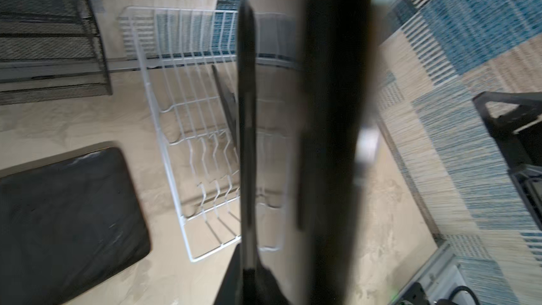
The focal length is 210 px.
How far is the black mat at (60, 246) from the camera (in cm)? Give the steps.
Physical size: about 22.3 cm
Edges: (37, 160), (75, 297)
Size in pixels = sqrt((75 - 37)^2 + (297 - 160)^2) = 142 px
Depth = focal length * physical size / size in pixels = 210 * 22.3 / 142 = 33.0 cm
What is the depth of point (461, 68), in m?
0.582
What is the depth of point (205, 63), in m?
0.569
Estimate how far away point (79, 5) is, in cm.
33.9
